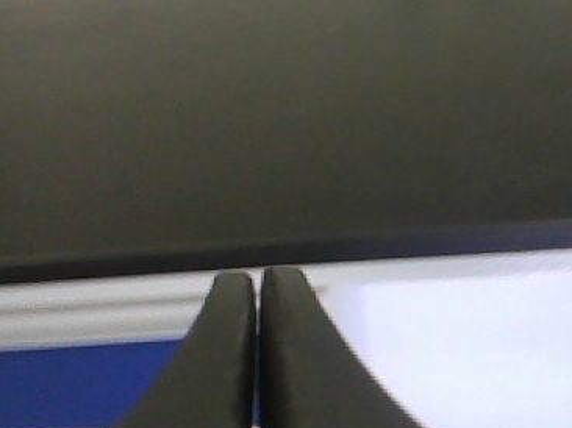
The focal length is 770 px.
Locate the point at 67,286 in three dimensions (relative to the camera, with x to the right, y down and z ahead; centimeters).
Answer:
(-16.2, 5.4, 57.4)

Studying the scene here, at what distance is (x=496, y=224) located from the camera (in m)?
0.52

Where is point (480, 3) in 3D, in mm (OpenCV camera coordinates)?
(216, -233, 839)

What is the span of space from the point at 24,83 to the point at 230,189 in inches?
14.85

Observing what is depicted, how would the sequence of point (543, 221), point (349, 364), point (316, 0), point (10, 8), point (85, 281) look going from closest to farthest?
point (349, 364)
point (543, 221)
point (85, 281)
point (316, 0)
point (10, 8)

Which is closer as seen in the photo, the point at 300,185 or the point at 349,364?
the point at 349,364

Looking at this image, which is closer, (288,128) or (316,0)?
(288,128)

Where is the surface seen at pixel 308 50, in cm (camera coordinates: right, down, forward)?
(2.5, -17.4, 80.2)

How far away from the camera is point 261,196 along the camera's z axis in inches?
23.01

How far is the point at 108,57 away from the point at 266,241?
44.1cm

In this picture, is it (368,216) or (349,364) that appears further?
(368,216)

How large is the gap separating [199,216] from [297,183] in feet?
0.26

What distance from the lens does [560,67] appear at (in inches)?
26.91

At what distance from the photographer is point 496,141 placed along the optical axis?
602 mm

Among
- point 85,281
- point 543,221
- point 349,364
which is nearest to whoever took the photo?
point 349,364

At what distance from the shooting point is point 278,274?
0.368 ft

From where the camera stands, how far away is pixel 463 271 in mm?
535

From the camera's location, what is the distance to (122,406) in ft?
2.17

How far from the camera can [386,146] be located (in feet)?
2.03

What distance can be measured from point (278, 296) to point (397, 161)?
50.2cm

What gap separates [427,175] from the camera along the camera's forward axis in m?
0.58

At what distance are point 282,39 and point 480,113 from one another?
28.0 centimetres

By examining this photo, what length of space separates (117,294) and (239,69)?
0.31 m
